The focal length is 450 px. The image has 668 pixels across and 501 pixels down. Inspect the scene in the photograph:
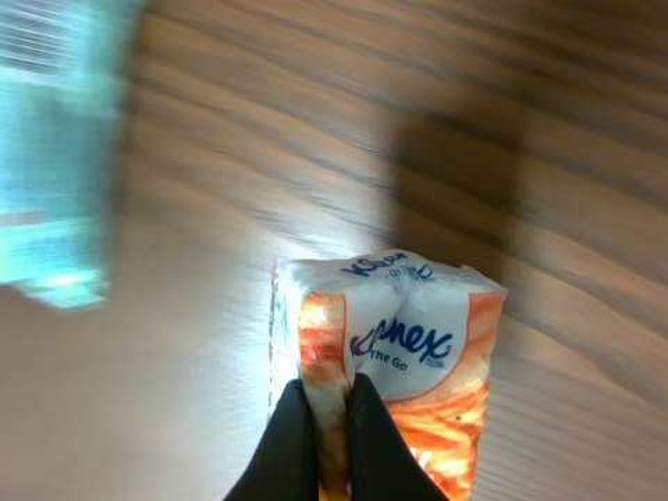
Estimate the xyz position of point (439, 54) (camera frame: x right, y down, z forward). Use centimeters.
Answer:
(2.9, -5.3, 12.4)

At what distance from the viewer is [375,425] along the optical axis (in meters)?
0.072

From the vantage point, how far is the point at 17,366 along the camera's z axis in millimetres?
207

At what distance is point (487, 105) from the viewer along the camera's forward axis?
0.125 meters

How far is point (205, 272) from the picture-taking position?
165mm

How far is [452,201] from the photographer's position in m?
0.136

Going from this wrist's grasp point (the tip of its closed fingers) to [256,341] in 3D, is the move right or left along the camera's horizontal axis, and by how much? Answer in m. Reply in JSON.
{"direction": "left", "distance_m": 0.026}

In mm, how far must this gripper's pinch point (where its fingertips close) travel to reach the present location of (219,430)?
112

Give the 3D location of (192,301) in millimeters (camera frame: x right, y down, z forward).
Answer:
(-54, 19, 170)

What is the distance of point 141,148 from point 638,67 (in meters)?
0.149

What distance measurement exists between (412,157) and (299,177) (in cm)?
3.6

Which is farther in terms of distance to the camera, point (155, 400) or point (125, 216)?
point (155, 400)

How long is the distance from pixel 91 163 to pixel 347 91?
0.092 metres

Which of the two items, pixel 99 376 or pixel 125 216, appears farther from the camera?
pixel 99 376

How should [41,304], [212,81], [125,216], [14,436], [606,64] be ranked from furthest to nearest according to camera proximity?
[14,436], [41,304], [125,216], [212,81], [606,64]

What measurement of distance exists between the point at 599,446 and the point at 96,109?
199 mm

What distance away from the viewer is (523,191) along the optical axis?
130 mm

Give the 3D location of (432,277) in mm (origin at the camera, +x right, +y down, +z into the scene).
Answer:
(21, 6, 100)

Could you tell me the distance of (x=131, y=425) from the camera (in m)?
0.201

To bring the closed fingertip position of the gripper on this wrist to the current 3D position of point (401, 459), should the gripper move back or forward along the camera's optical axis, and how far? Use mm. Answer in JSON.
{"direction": "back", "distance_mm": 32}

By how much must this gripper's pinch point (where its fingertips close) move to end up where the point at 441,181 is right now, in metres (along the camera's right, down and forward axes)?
(0.035, -0.055, 0.040)

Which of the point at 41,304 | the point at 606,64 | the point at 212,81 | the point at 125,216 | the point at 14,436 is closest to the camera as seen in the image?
the point at 606,64

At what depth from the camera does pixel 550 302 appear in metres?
0.138

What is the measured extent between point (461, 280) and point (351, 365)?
33 millimetres

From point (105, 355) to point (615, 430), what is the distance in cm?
19.4

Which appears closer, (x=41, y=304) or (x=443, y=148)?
(x=443, y=148)

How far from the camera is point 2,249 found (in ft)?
0.486
